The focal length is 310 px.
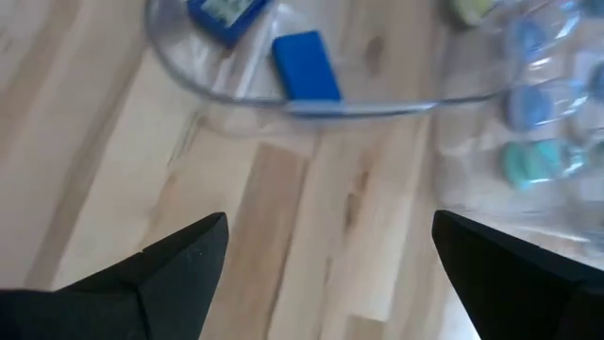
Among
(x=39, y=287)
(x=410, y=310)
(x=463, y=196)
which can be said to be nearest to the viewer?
(x=39, y=287)

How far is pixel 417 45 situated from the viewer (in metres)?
0.265

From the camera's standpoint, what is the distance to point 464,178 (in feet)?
0.872

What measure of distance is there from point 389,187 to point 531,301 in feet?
0.580

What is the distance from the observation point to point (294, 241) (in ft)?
0.704

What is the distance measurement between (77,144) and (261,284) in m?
0.143

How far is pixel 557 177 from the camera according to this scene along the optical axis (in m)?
0.251

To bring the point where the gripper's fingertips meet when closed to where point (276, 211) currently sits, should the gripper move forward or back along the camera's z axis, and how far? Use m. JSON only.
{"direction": "forward", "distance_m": 0.104}

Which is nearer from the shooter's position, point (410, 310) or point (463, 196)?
point (410, 310)

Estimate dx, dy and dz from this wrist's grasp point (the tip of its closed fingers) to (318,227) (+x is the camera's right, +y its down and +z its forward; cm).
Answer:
(-0.3, 2.2, 11.2)

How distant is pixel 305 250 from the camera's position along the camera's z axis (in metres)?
0.216

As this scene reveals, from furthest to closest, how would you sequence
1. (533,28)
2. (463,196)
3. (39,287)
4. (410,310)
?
(533,28), (463,196), (410,310), (39,287)

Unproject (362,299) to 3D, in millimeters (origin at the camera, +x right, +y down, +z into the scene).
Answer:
(41, 96, 226)

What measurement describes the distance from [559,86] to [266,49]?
25.3cm

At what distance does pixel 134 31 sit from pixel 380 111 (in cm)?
18.3

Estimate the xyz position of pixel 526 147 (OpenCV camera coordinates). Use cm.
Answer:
(19.3, -2.0, 26.8)

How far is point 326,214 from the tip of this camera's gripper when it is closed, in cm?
11.5

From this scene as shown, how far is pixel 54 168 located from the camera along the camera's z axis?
17.6 cm

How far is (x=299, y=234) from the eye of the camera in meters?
0.216

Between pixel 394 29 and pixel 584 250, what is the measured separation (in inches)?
11.32

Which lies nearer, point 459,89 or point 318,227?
point 318,227

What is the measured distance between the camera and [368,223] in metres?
0.233

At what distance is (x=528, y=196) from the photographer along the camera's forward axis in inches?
11.24

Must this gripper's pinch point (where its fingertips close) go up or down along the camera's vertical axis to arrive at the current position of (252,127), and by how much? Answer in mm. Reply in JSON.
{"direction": "up", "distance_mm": 48}

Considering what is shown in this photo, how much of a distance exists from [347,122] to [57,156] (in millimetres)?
190

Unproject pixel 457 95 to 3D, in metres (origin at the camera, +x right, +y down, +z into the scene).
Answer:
(0.134, -0.067, 0.272)

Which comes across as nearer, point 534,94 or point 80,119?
point 80,119
